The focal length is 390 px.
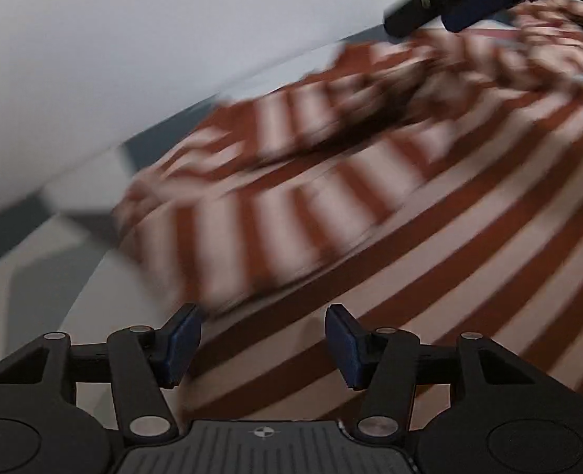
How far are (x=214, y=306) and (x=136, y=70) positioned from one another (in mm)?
262

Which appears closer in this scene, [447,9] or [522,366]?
[522,366]

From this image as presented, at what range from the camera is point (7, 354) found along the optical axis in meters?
0.197

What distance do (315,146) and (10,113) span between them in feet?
0.929

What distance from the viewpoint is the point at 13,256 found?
0.264 metres

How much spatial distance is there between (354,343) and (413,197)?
4.61 inches

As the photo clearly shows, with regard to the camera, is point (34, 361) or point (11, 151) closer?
point (34, 361)

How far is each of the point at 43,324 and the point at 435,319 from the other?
0.745 ft

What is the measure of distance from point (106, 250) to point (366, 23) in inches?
14.84

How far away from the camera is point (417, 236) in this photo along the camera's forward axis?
0.603ft

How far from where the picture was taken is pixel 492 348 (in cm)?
8.8

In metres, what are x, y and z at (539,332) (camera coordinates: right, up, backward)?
(0.103, -0.040, -0.133)

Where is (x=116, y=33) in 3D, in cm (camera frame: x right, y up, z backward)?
(-15.6, 18.4, -29.1)

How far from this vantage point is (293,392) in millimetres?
148

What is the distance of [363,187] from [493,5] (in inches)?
5.81

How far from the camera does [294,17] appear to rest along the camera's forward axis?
1.197 ft

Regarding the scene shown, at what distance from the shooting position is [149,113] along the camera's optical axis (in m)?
0.353

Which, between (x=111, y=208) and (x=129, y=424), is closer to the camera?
(x=129, y=424)

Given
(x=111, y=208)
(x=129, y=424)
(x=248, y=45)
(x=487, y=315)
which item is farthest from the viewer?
(x=248, y=45)

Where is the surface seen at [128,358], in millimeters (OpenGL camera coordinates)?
(-38, -29, -83)

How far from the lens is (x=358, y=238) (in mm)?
189

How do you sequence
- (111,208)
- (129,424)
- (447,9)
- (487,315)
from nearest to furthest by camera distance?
(129,424) → (487,315) → (447,9) → (111,208)

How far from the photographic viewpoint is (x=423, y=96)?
24.3 centimetres
